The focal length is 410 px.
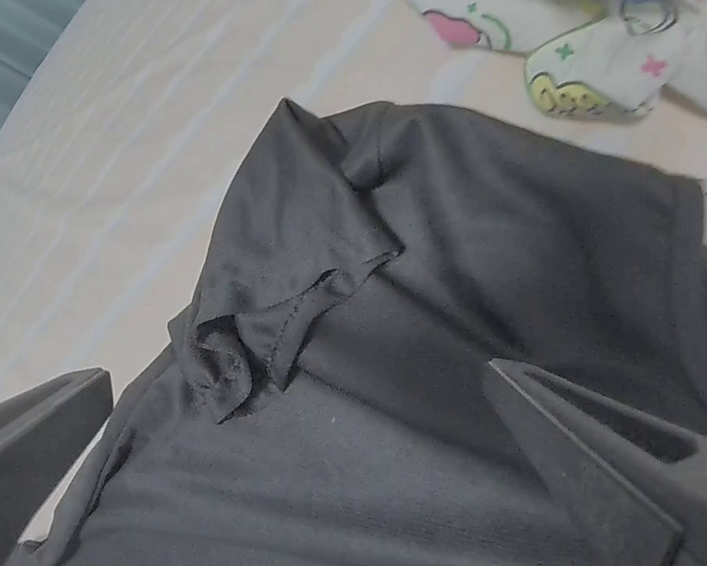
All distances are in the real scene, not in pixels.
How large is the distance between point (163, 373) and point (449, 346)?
0.514 ft

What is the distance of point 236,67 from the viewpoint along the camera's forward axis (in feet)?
0.88

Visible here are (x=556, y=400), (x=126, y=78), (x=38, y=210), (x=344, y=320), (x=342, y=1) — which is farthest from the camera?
(x=38, y=210)

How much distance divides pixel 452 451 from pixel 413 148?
11.5 cm

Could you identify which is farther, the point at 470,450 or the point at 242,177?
the point at 242,177

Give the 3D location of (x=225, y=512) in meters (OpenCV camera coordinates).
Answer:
(-0.056, 0.113, 0.186)

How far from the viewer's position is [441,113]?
0.16 m

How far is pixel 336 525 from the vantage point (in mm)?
161

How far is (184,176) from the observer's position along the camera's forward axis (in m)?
0.27

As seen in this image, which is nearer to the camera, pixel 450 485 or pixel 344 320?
pixel 450 485

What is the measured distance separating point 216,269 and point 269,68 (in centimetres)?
15.2

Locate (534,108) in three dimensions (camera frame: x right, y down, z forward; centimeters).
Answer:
(7.9, -6.9, 15.7)

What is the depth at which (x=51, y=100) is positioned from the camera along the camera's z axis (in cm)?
55.6

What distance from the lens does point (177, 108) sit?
296 mm

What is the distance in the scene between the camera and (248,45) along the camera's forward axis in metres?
0.27

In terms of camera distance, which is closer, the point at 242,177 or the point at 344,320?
the point at 344,320

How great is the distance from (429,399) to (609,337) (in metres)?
0.06

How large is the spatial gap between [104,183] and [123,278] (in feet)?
0.41

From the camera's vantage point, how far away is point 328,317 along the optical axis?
0.17m

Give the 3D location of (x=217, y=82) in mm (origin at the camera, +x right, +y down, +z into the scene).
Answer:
(-104, -152, 275)

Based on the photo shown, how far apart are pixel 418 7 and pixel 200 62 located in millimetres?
221

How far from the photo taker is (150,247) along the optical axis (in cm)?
27.0

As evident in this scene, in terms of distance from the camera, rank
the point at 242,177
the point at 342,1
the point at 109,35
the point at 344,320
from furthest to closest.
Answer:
1. the point at 109,35
2. the point at 342,1
3. the point at 242,177
4. the point at 344,320
